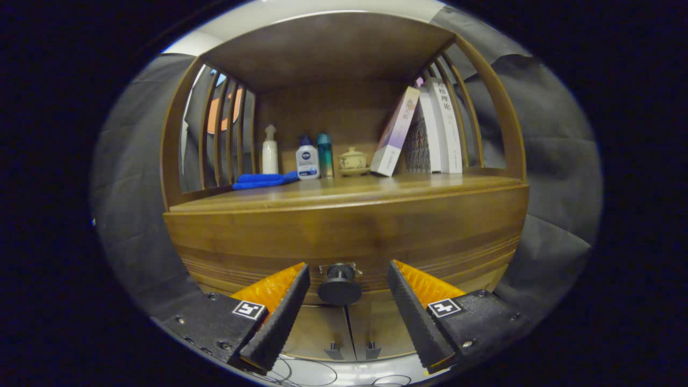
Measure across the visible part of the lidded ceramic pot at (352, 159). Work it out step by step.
True span ≈ 7.5 cm
Edges: (339, 163), (367, 158)
Span in pixels = sqrt((367 - 339)^2 + (163 - 158)^2) = 28 px
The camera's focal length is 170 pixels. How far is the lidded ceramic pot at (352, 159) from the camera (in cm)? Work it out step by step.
Depth = focal length * true span / span in pixels = 170 * 7.5 / 28 = 45.5 cm
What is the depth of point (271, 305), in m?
0.072
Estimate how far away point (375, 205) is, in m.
0.158
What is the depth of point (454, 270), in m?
0.176
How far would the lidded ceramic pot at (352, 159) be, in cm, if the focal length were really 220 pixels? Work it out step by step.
Depth = focal length * true span / span in pixels = 220 * 7.5 / 28 = 58.9 cm
